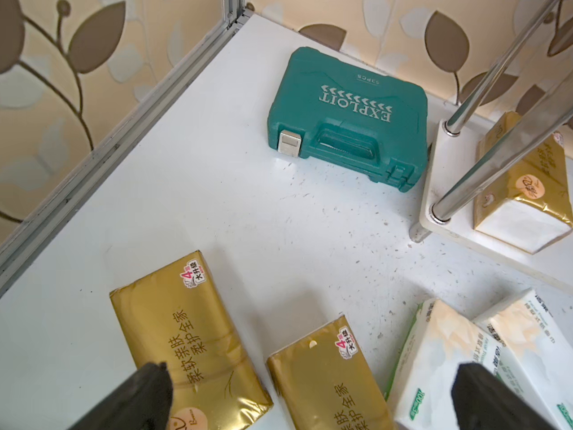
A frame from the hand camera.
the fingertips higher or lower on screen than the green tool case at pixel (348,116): Lower
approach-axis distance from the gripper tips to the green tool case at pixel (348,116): 40.5 cm
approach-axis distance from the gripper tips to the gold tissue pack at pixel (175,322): 13.1 cm
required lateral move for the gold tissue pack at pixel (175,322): Left
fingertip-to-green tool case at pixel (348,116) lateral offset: Right by 5.4 cm
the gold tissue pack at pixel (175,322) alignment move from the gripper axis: Left by 12.1 cm; down by 11.4 cm
